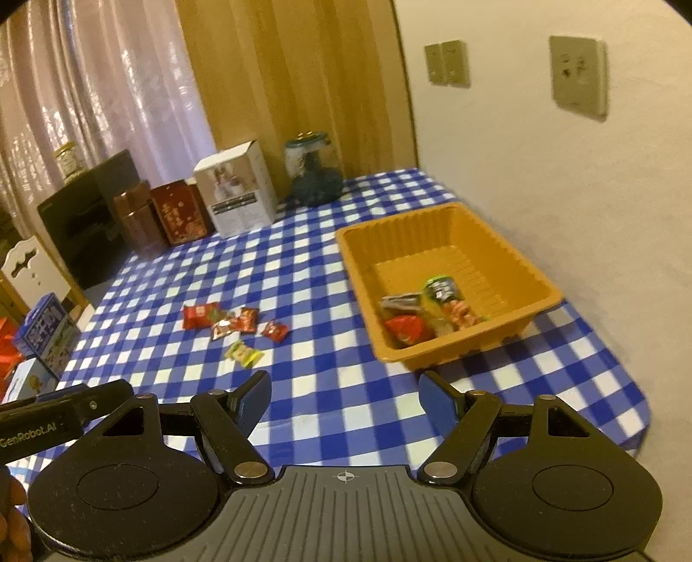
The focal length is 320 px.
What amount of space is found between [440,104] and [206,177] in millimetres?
528

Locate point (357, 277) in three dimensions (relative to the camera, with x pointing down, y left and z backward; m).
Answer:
(-0.027, -0.017, -0.393)

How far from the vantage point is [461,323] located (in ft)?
1.191

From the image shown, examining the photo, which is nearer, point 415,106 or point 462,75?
point 462,75

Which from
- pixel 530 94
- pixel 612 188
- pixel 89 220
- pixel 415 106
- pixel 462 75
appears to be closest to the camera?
pixel 612 188

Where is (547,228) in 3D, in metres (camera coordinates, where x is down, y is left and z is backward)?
(-0.100, -0.286, -0.383)

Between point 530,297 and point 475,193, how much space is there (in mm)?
310

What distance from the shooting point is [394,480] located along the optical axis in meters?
0.055

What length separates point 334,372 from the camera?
37.0 cm

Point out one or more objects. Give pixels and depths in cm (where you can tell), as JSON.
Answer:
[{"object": "orange tray", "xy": [359, 260]}, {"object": "yellow-green sweet", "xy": [245, 355], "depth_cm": 40.7}]

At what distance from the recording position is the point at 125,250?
0.907 m

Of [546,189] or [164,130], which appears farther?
[164,130]

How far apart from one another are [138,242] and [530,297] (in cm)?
84.4

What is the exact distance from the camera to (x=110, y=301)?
61.9cm

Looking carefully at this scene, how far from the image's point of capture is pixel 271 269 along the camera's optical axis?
22.64 inches

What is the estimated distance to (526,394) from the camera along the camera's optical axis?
28.8 centimetres

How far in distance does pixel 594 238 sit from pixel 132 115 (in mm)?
1908

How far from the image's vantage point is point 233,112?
665 millimetres
